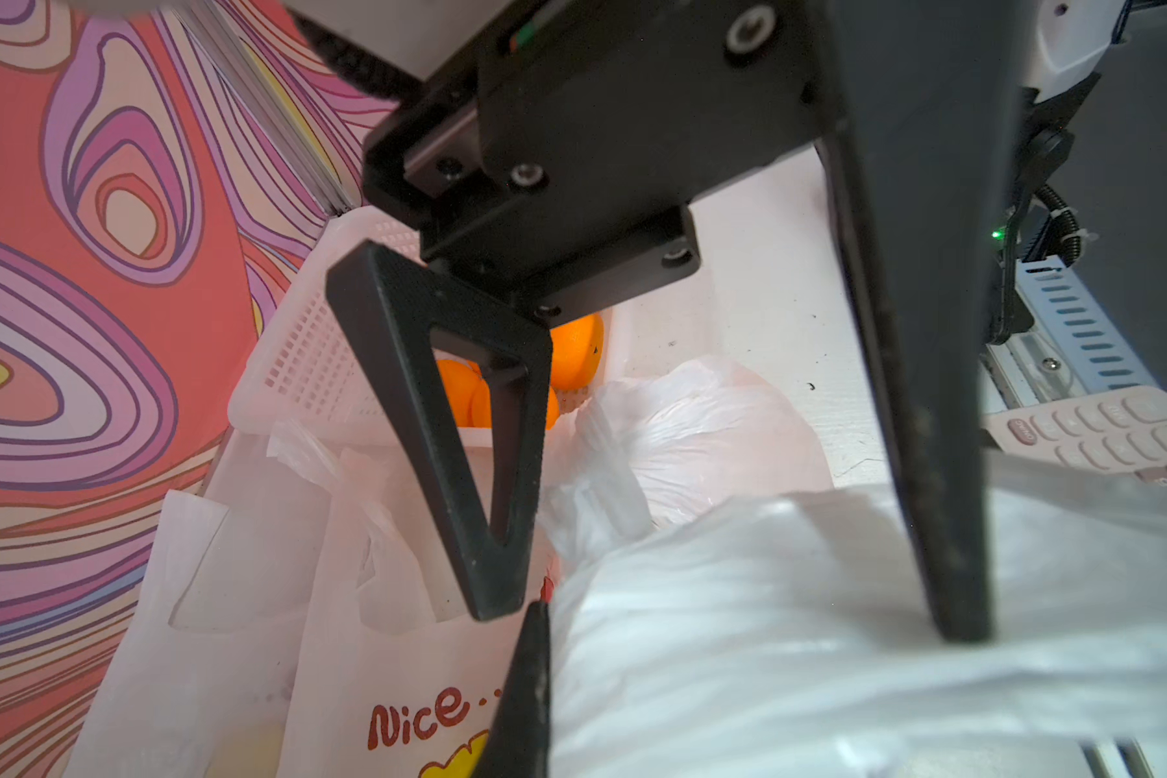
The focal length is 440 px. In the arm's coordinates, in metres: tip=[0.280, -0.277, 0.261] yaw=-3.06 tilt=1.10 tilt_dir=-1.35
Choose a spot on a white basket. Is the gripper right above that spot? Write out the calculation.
White basket: pixel (304, 381)
Where the gripper would land: (645, 683)
Gap right in the image ≈ -0.306 m
Gap up in the image ≈ 0.243 m
Image right, in the arm's axes = (cos(yaw), sin(yaw)) = (cos(-3.06), sin(-3.06)) = (-0.997, -0.082)
Image up, in the arm's axes = (-sin(yaw), cos(yaw)) = (0.082, -0.997)
Move = gap right × image right + gap up × image up = -0.306 × (-0.997, -0.082) + 0.243 × (0.082, -0.997) = (0.325, -0.217) m
New position = tip + move = (0.280, -0.277) + (0.325, -0.217) = (0.605, -0.494) m
Distance to move = √(0.325² + (-0.217)²) = 0.391 m
Lined up (within 0.02 m)? 0.391 ≥ 0.02, so no
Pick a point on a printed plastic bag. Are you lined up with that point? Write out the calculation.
Printed plastic bag: pixel (191, 698)
Where the gripper would land: (645, 683)
Gap right in the image ≈ -0.370 m
Gap up in the image ≈ -0.007 m
Image right, in the arm's axes = (cos(yaw), sin(yaw)) = (cos(-3.06), sin(-3.06)) = (-0.997, -0.082)
Image up, in the arm's axes = (-sin(yaw), cos(yaw)) = (0.082, -0.997)
Move = gap right × image right + gap up × image up = -0.370 × (-0.997, -0.082) + (-0.007) × (0.082, -0.997) = (0.368, 0.037) m
New position = tip + move = (0.280, -0.277) + (0.368, 0.037) = (0.648, -0.240) m
Distance to move = √(0.368² + 0.037²) = 0.370 m
Lined up (within 0.02 m)? 0.370 ≥ 0.02, so no
